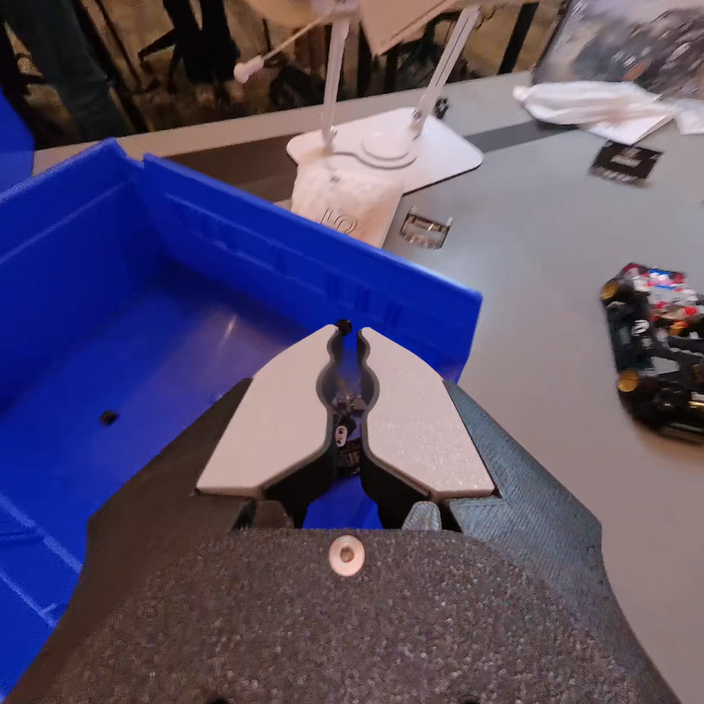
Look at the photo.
I want to know how far the blue bin located at (190,304) is from the camera. Answer in a sentence.
The image puts the blue bin located at (190,304) at a depth of 10.5in.

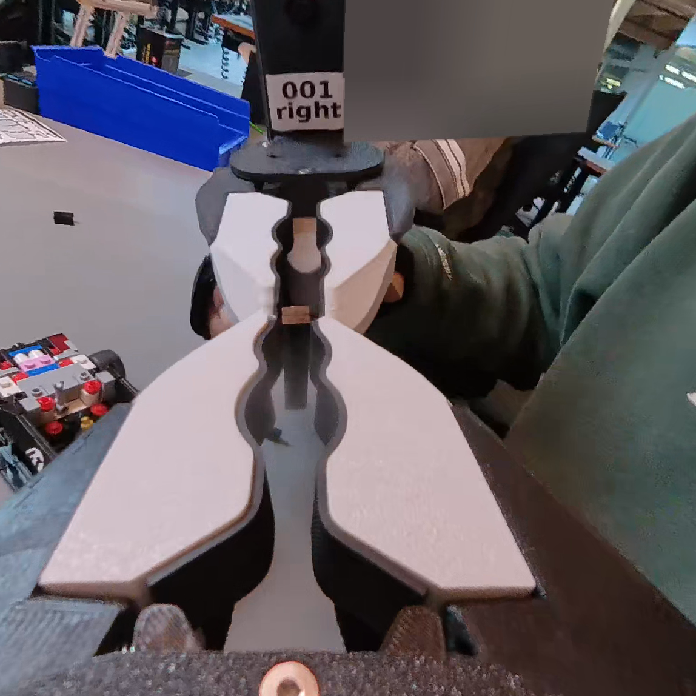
I want to know how far the point at (513,349) is from the camera. Answer in a sentence.
The image puts the point at (513,349) at a depth of 15.2in.

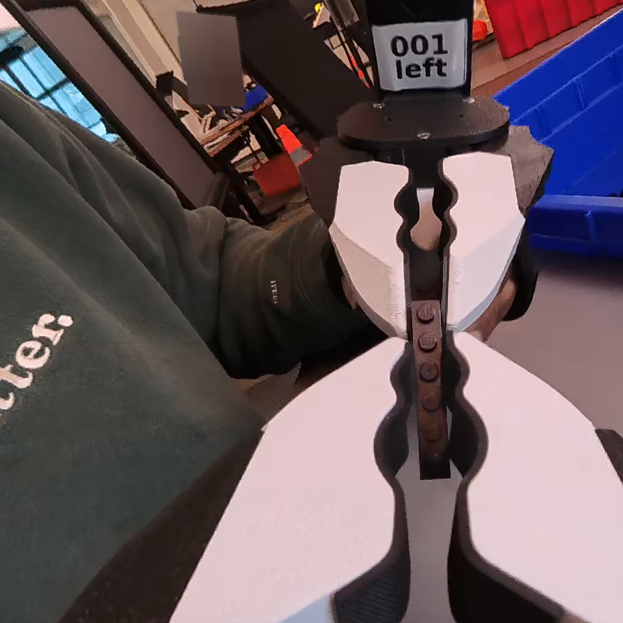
I want to know how far the dark brown studded Lego strip located at (429,388) is from the camera. Answer in a sentence.
The image puts the dark brown studded Lego strip located at (429,388) at a depth of 5.1in.

